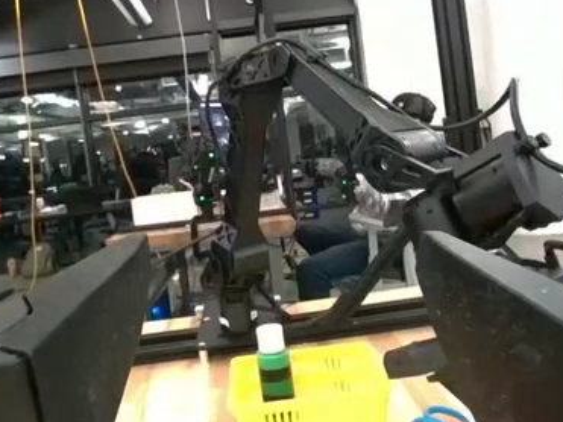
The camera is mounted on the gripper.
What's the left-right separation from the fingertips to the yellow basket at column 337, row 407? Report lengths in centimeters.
Right by 7.1 centimeters
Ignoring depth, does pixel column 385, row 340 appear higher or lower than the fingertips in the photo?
Lower
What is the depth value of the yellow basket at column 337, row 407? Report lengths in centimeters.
44.4 centimeters
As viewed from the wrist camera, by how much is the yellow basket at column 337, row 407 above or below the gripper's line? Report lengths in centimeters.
Down by 29.8 centimeters
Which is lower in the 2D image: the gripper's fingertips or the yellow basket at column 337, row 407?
The yellow basket at column 337, row 407
